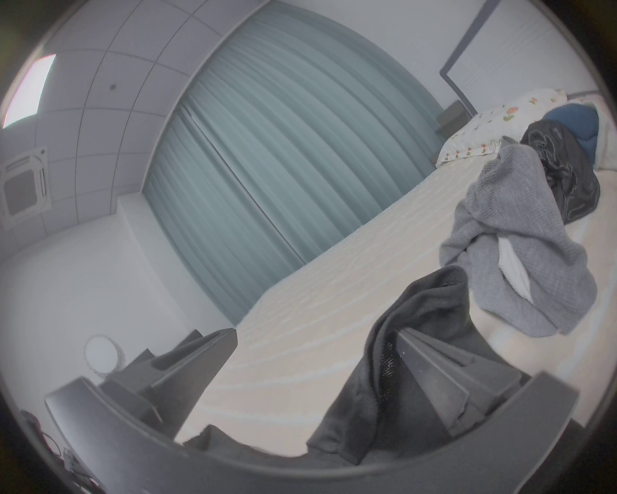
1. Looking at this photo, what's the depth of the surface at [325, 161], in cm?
117.6cm
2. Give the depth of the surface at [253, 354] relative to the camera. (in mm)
433mm
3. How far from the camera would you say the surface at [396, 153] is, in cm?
101.7cm
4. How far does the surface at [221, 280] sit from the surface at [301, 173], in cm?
158.5cm
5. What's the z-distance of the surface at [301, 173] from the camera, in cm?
125.4cm
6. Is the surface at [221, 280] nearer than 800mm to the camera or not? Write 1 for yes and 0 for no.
0
